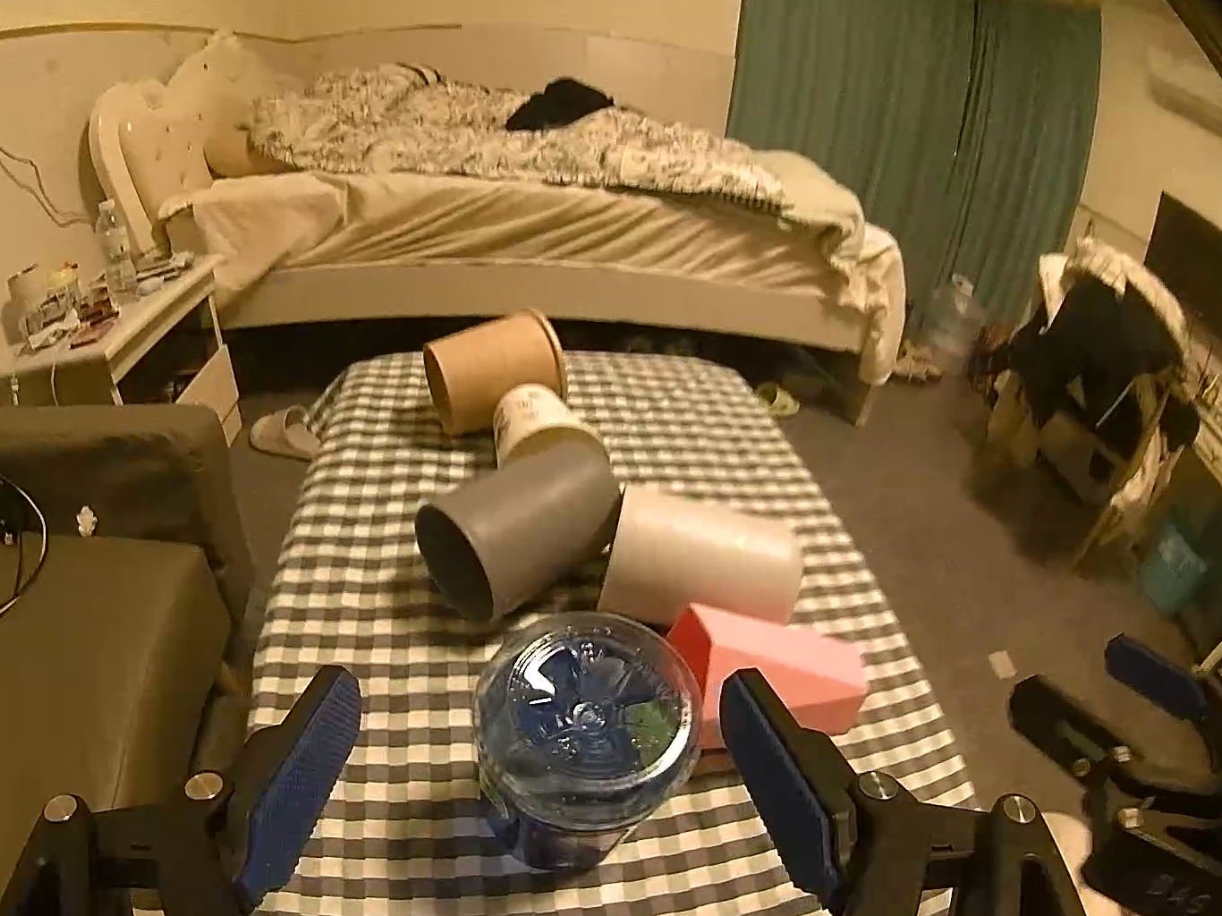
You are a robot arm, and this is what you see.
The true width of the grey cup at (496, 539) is 0.066 metres.
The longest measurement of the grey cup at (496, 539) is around 0.117 metres.
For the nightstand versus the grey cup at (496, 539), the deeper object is the nightstand.
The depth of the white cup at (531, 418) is 0.336 metres.
